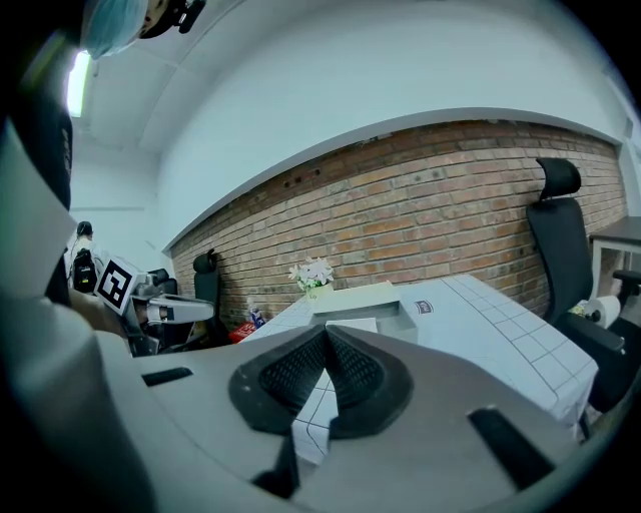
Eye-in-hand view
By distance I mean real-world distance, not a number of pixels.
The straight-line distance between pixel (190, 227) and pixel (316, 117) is 1.512 m.
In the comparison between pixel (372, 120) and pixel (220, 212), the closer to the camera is pixel (372, 120).
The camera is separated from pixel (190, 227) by 1.233 m.
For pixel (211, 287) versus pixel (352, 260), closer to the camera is pixel (352, 260).
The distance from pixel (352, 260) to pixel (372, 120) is 0.616 m.
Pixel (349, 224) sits 0.706 m from the camera.
